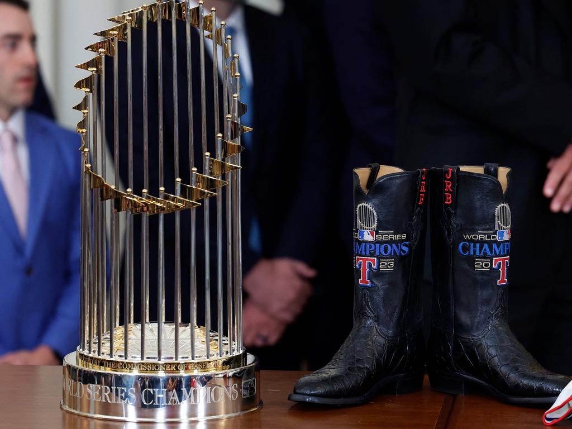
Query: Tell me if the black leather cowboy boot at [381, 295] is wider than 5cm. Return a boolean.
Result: True
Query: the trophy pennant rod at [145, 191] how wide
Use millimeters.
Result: Roughly 6mm.
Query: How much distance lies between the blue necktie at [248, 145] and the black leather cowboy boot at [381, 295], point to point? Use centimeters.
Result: Just about 90.6cm.
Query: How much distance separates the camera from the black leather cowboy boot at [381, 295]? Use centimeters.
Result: About 185.4cm.
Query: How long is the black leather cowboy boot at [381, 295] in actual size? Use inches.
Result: I'd put the black leather cowboy boot at [381, 295] at 13.5in.
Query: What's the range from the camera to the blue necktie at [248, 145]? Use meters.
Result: 2.693m from the camera.
